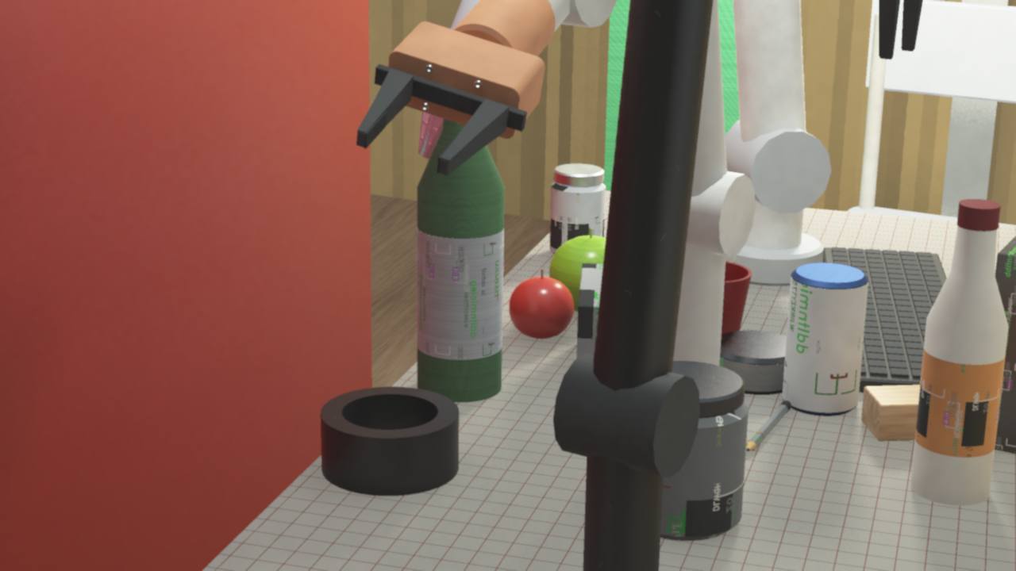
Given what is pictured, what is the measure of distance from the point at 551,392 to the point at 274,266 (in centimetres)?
63.4

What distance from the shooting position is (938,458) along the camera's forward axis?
4.117ft

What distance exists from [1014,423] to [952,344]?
0.166 m

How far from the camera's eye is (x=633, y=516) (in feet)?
2.995

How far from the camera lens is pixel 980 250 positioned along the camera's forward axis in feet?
3.985

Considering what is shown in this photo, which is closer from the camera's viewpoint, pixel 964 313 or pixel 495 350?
pixel 964 313

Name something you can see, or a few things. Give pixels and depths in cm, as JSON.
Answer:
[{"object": "can", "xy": [755, 359], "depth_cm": 146.7}]

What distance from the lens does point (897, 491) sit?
1.283m

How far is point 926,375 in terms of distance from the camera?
125.2 centimetres

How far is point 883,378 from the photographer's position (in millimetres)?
1483

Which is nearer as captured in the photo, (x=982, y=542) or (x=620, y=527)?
(x=620, y=527)

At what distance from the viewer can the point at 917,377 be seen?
4.869 ft

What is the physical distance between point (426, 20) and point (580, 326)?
3.373m

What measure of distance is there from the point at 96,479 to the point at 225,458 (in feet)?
0.978

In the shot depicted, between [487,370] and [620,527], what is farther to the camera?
[487,370]

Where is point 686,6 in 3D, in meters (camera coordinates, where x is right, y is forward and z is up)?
(0.093, 0.856, 0.145)

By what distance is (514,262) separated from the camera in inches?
169.28

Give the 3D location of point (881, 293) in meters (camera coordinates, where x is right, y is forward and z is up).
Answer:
(0.390, 1.719, -0.008)
